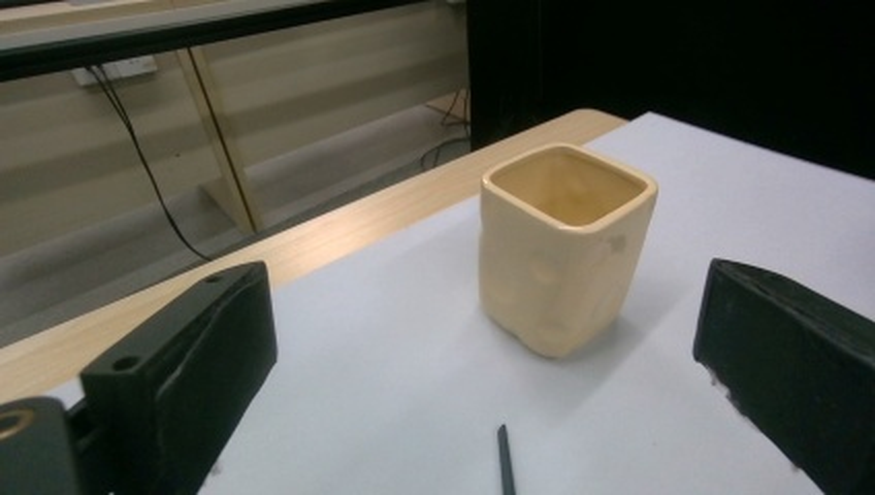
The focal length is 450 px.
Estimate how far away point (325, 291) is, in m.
0.355
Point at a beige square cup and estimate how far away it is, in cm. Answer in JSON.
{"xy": [566, 201], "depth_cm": 31.8}
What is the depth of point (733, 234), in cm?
39.4
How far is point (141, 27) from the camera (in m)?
0.796
